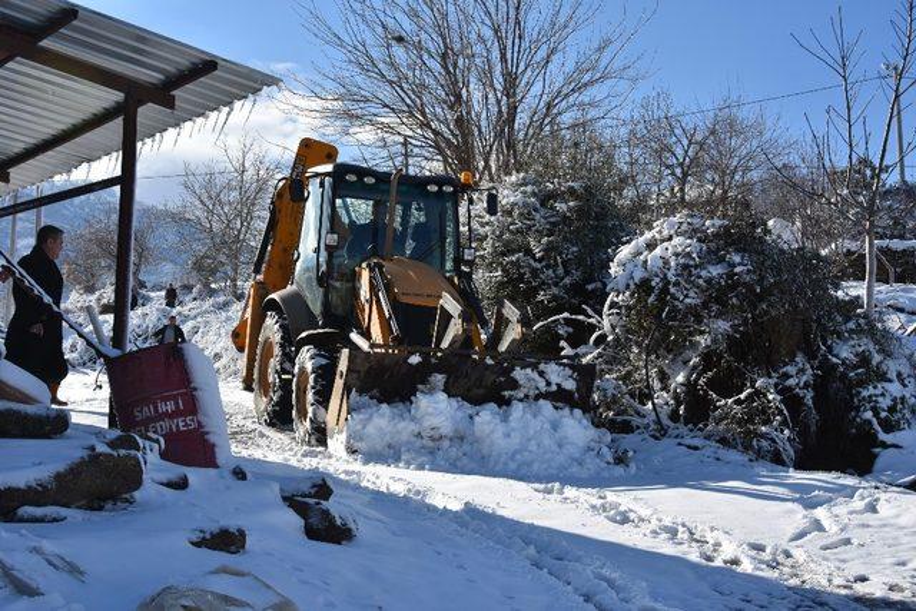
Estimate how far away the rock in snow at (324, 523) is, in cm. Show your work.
Edges: (286, 497), (347, 543)
Actual size ≈ 33.9 cm
Apparent size = √((347 - 286)² + (543 - 497)²) = 76 px
Focal length ≈ 910 px
Depth = focal length · actual size / apparent size = 910 · 33.9 / 76 = 405.9 cm
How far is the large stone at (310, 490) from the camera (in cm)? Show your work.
Edges: (280, 489), (333, 488)
Actual size ≈ 26.6 cm
Apparent size = √((333 - 280)² + (489 - 488)²) = 53 px
Depth = focal length · actual size / apparent size = 910 · 26.6 / 53 = 456.7 cm
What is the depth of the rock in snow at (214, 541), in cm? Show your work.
Edges: (188, 539), (246, 544)
Actual size ≈ 21.0 cm
Apparent size = √((246 - 188)² + (544 - 539)²) = 58 px
Depth = focal length · actual size / apparent size = 910 · 21.0 / 58 = 329.5 cm
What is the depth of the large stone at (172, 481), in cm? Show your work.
Edges: (155, 483), (187, 475)
Actual size ≈ 14.2 cm
Apparent size = √((187 - 155)² + (483 - 475)²) = 33 px
Depth = focal length · actual size / apparent size = 910 · 14.2 / 33 = 391.6 cm
